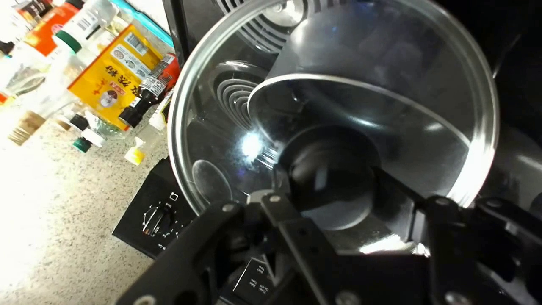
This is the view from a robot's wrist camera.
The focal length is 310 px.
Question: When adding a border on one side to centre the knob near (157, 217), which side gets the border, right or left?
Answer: left

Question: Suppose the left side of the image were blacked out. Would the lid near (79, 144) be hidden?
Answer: yes

